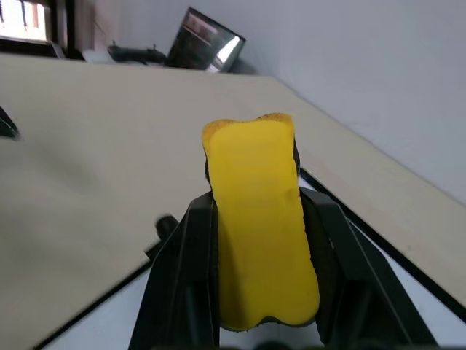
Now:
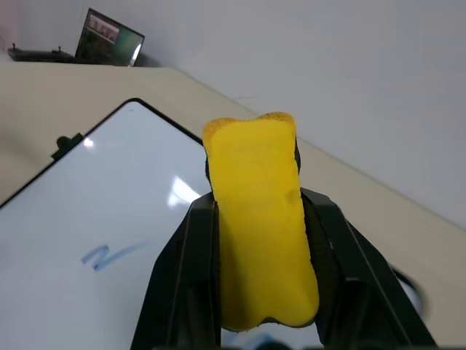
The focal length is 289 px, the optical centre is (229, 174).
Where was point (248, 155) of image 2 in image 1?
moved
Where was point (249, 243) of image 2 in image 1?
moved
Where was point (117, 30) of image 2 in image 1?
[215, 31]
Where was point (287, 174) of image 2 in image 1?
moved
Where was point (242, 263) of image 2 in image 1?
moved
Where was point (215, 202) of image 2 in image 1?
on the gripper
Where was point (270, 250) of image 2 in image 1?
moved
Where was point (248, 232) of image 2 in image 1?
moved
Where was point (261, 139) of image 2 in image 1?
moved
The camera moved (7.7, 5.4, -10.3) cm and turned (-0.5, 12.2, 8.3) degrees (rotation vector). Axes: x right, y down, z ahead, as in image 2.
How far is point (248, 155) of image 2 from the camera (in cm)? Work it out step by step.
In image 1: it moved, so can't triangulate
Estimated depth: about 9.0 cm
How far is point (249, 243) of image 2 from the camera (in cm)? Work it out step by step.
In image 1: it moved, so can't triangulate
Estimated depth: about 7.8 cm
